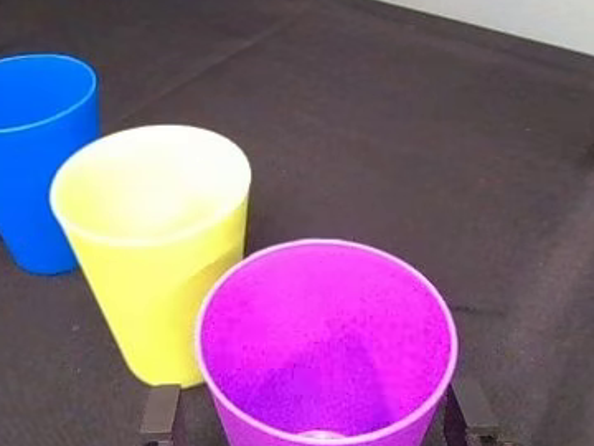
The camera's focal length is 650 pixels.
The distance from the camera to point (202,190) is 0.236 m.
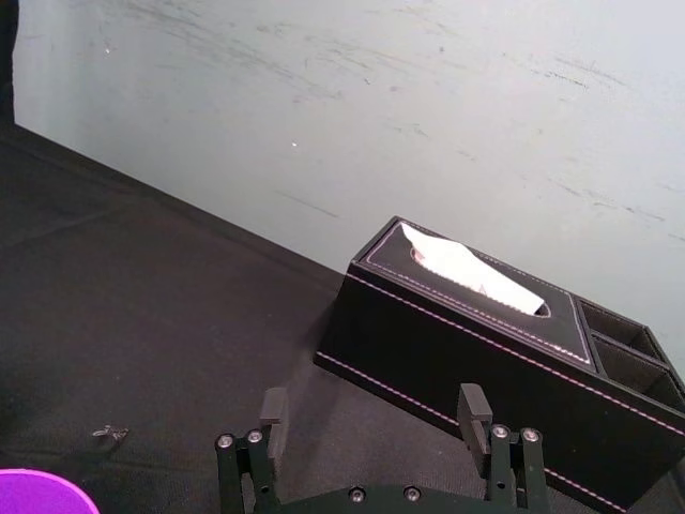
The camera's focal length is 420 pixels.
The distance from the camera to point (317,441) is 0.271 m.
